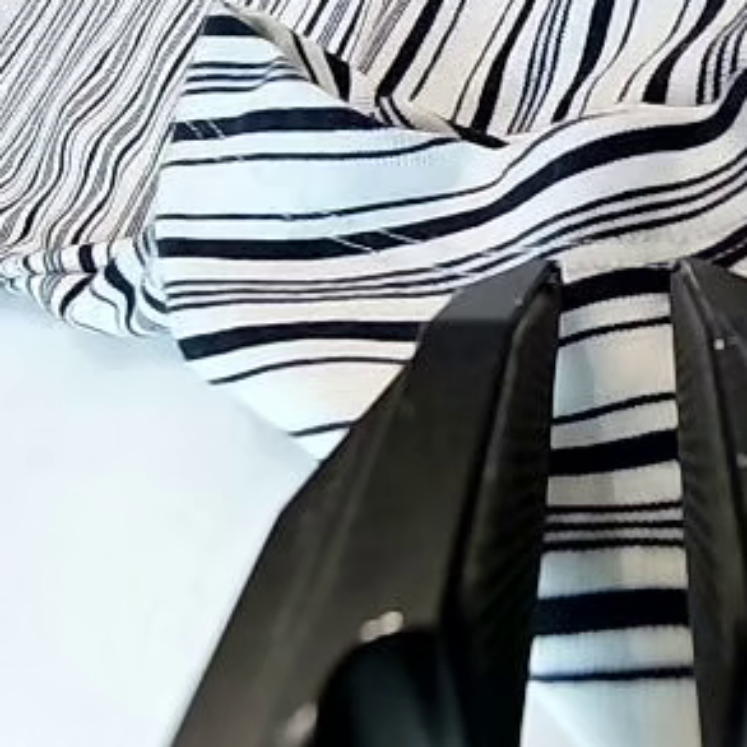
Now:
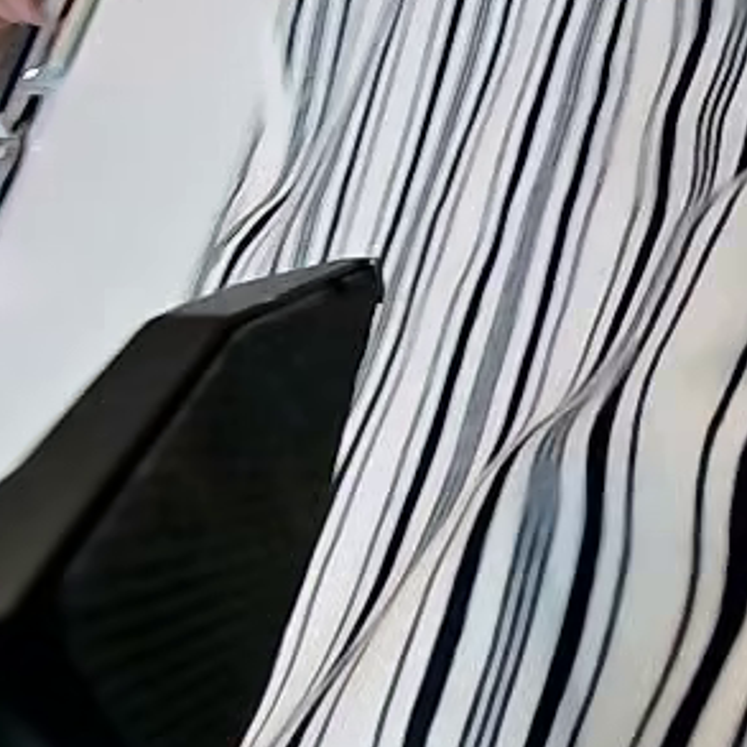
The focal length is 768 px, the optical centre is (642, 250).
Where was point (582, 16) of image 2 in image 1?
out of view
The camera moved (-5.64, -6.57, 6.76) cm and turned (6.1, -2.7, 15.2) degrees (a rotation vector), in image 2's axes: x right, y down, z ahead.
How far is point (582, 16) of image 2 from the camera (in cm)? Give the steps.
Same point in image 1: out of view, so can't triangulate
Depth ≈ 17.1 cm
